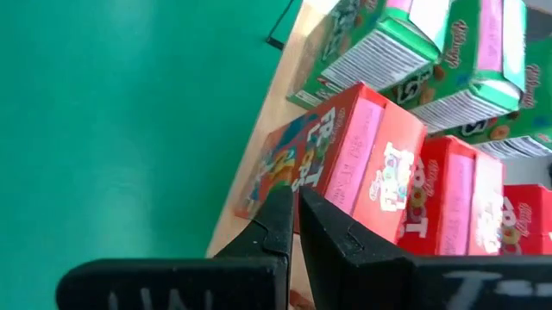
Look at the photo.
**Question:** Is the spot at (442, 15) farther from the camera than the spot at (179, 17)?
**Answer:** no

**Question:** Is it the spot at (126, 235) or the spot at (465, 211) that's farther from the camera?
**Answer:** the spot at (126, 235)

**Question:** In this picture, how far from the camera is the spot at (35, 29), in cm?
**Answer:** 31.4 centimeters

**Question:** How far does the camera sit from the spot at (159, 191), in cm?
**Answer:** 33.3 centimeters

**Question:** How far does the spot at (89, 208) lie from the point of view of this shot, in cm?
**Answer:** 30.6 centimeters

